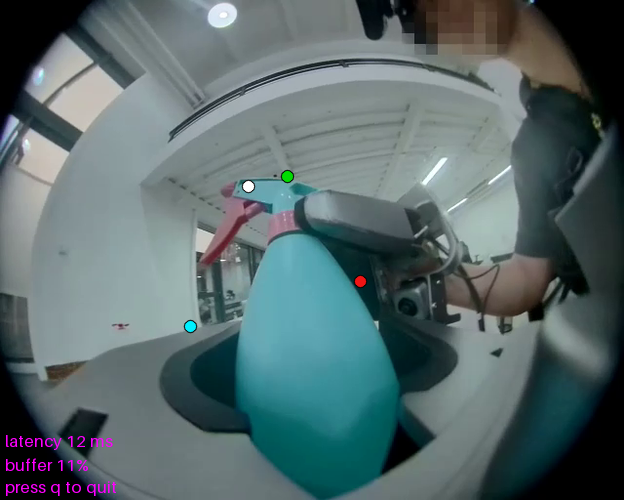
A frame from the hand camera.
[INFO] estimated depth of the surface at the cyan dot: 50.7 inches.
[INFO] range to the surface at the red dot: 4.6 inches.
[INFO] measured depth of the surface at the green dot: 63.5 inches.
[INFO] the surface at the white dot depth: 4.7 inches.
